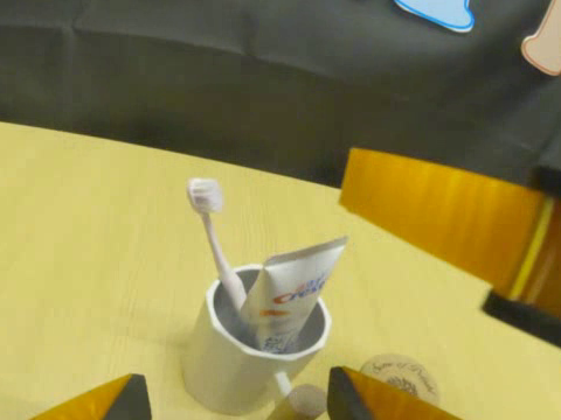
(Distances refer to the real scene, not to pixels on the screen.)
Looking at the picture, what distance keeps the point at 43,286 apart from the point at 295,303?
238 millimetres

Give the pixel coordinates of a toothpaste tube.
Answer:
(293,286)

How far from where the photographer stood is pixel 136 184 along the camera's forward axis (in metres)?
0.469

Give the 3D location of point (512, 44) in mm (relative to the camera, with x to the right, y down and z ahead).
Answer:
(467, -370, 564)

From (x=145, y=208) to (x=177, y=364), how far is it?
231 millimetres

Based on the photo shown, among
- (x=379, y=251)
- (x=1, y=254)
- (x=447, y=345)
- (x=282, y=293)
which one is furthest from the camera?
(x=379, y=251)

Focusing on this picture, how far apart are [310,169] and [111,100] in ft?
1.274

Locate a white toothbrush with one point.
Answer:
[209, 230]

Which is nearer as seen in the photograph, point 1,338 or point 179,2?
point 1,338

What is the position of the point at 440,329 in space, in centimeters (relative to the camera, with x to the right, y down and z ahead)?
(20.6, 16.8, 42.1)

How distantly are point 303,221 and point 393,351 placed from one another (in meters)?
0.245

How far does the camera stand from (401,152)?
0.716 m

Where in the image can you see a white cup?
(241, 361)

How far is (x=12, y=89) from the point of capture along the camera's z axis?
496 millimetres

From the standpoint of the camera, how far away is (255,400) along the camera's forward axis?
0.765 feet

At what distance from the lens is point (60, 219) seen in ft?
1.178

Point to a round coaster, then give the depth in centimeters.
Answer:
[404, 375], 34.0 centimeters

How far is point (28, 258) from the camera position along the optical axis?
0.298 meters

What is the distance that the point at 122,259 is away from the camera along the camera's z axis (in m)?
0.347

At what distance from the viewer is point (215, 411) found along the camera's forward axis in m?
0.245

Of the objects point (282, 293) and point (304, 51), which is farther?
point (304, 51)
